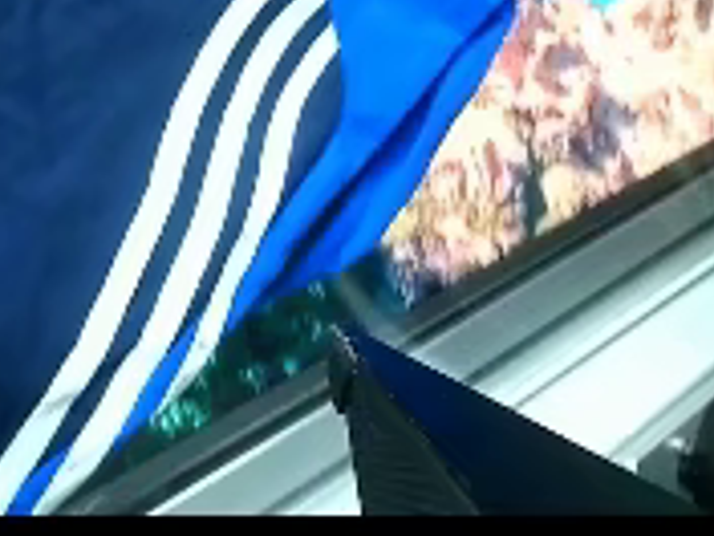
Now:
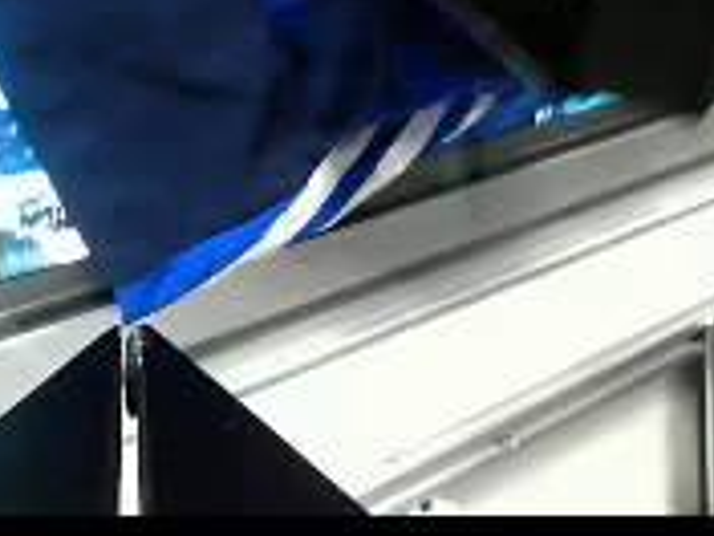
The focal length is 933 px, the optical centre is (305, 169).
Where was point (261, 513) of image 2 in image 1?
on the gripper
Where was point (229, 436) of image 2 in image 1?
on the gripper
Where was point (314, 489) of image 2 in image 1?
on the gripper
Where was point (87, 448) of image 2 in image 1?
on the gripper
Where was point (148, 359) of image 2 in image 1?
on the gripper
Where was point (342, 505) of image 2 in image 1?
on the gripper
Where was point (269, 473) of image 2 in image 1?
on the gripper
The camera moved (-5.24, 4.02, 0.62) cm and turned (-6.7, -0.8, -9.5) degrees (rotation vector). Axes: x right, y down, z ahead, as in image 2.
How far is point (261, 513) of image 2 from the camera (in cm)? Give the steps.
Same point in image 1: it moves with the camera, so can't triangulate
Depth by eye ≈ 9.3 cm
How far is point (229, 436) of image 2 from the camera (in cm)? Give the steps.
Same point in image 1: it moves with the camera, so can't triangulate
Depth by eye ≈ 11.1 cm
